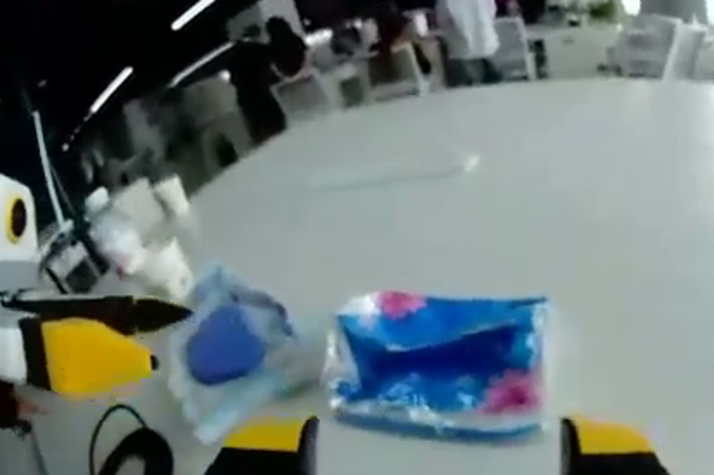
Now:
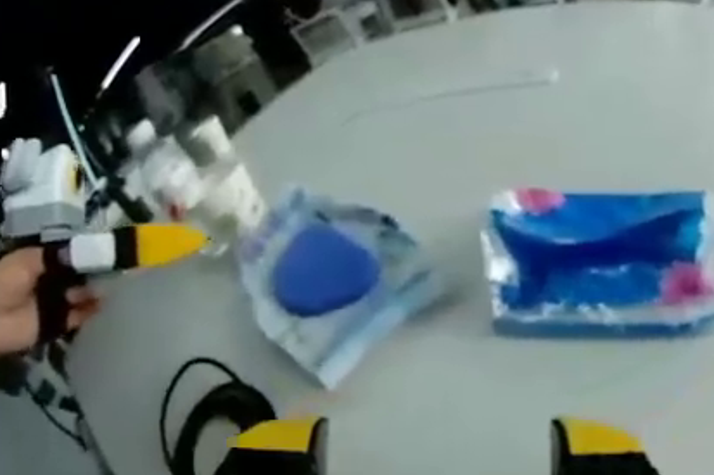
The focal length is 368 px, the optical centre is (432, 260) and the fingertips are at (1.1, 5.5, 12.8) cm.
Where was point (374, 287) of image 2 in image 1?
[256, 367]
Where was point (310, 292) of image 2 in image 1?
[210, 364]
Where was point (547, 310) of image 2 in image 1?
[377, 406]
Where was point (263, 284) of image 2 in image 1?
[180, 350]
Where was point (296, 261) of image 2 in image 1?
[206, 335]
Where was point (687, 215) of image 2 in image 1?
[515, 329]
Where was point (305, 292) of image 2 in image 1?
[207, 363]
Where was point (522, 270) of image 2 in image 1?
[363, 368]
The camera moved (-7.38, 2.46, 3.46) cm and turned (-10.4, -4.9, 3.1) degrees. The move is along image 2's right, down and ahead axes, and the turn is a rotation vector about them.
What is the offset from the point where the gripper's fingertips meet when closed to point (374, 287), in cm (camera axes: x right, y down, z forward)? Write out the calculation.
Same point in image 1: (256, 367)
Lens distortion: too large to triangulate
Estimated depth ≈ 24.4 cm
Right of the camera = (x − centre x) × depth / focal length = (374 − 432) × 24.4 / 368 = -3.8 cm
Down from the camera = (y − centre y) × depth / focal length = (287 − 260) × 24.4 / 368 = 1.8 cm
From the fingertips = (right, down, depth) − fingertips = (-3.8, 1.8, 24.4) − (1.1, 5.5, 12.8) = (-4.9, -3.7, 11.6) cm
Is that point where the fingertips would close? no
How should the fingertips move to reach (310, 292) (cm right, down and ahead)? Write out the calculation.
Same point in image 1: (210, 364)
Lens distortion: too large to triangulate
Estimated depth ≈ 25.6 cm
Right of the camera ≈ -8.9 cm
Down from the camera ≈ 2.3 cm
From the fingertips = (right, down, depth) − fingertips = (-8.9, 2.3, 25.6) − (1.1, 5.5, 12.8) = (-10.0, -3.2, 12.8) cm
Is that point where the fingertips would close? no
